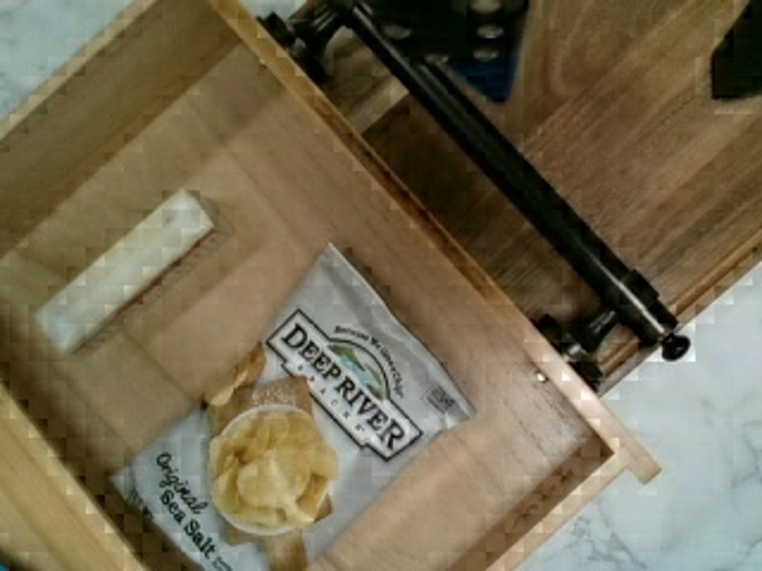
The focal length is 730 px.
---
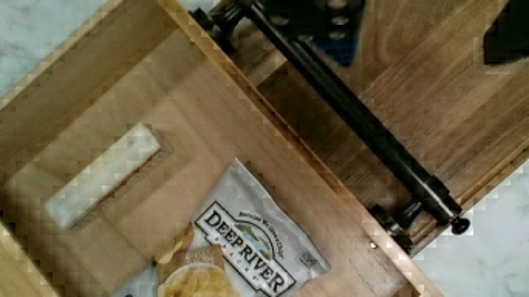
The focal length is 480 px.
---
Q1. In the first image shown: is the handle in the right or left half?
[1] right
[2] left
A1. [1]

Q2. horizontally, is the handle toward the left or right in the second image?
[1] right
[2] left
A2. [1]

